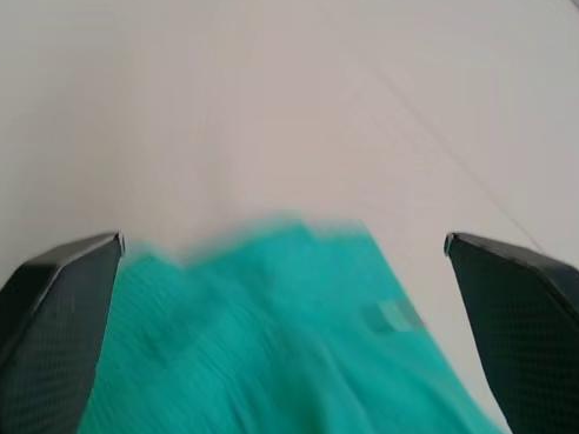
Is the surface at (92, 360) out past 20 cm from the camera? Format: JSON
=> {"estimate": false}
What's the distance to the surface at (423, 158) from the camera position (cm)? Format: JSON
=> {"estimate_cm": 28.3}
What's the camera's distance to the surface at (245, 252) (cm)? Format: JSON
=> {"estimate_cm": 20.9}
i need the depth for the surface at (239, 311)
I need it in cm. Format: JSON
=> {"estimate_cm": 18.8}
